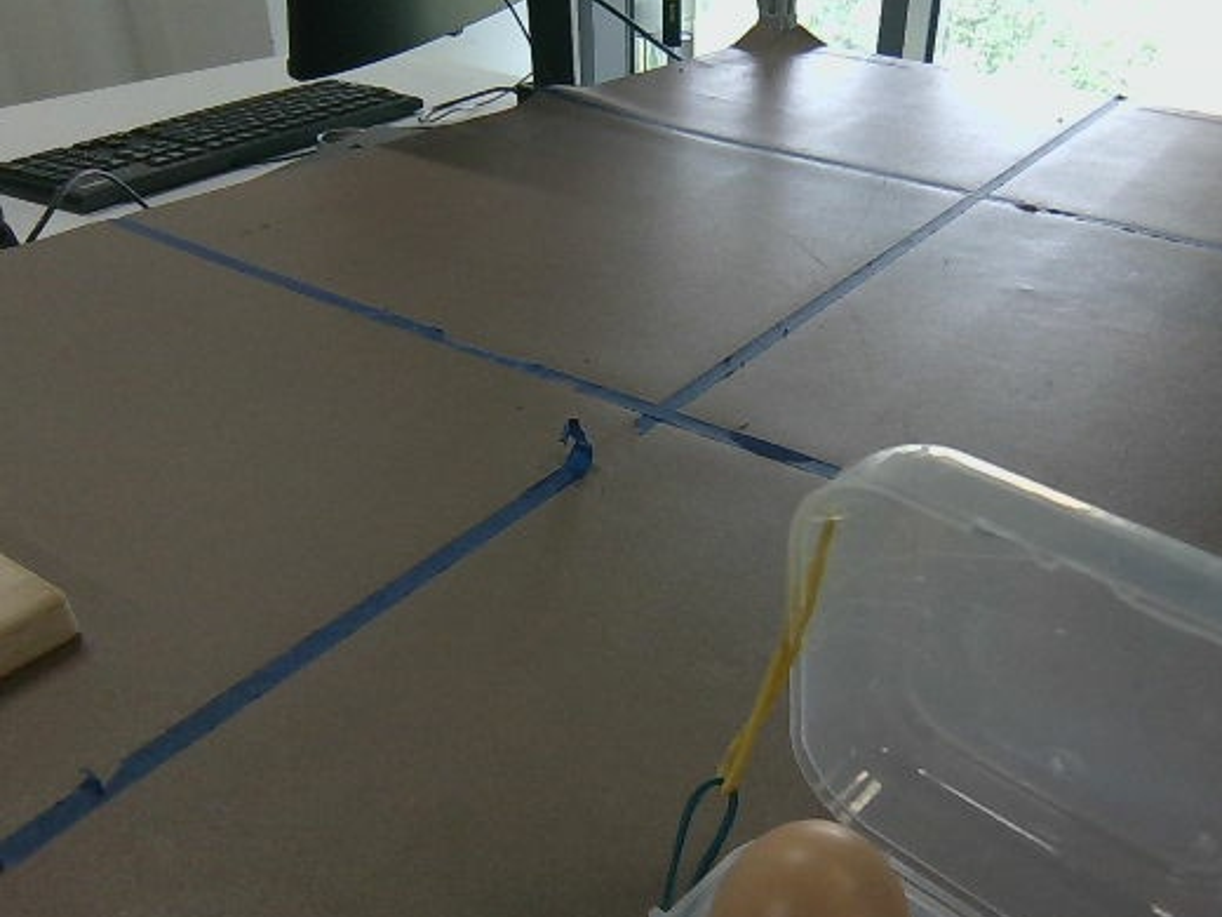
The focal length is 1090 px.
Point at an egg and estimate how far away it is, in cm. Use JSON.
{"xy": [811, 885], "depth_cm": 20.7}
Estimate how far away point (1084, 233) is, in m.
0.732
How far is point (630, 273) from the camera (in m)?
0.628
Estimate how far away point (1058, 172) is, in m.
0.843
